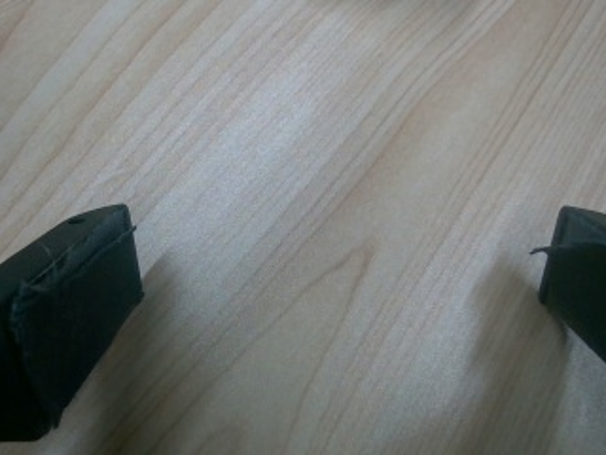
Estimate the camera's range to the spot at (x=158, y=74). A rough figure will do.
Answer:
12cm
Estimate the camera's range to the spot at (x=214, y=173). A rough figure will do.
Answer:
11cm
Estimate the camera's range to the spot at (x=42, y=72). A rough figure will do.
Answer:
12cm
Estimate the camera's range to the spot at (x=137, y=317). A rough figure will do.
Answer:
9cm
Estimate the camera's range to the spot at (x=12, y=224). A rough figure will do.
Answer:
10cm
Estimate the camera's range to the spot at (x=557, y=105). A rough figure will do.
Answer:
12cm
